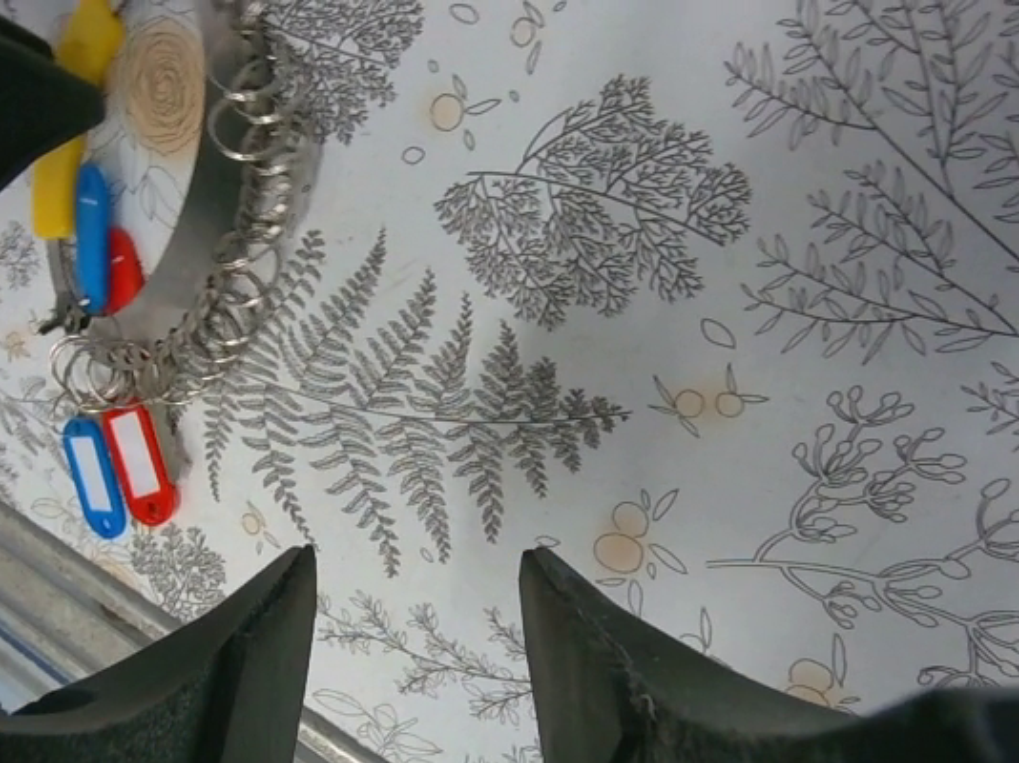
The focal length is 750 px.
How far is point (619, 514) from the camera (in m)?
0.194
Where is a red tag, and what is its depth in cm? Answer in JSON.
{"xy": [151, 494], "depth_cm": 26.3}
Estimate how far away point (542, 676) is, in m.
0.126
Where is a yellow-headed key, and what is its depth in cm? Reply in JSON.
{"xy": [92, 39], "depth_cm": 22.9}
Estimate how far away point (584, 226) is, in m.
0.180
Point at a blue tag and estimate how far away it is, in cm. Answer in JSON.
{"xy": [86, 453], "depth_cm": 26.9}
